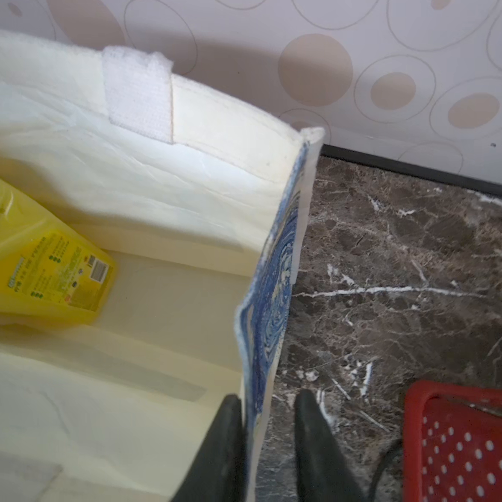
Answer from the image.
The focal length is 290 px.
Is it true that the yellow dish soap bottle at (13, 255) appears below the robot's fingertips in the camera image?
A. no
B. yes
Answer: A
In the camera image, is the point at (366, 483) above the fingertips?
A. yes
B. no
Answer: B
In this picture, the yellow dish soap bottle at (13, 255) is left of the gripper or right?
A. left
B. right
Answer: A
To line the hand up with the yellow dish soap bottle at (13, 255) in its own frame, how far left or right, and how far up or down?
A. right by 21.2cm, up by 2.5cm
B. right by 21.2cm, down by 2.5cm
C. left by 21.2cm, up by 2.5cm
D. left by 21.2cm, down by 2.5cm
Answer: D
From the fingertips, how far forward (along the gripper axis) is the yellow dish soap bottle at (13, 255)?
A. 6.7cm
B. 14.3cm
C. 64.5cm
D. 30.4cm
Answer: B
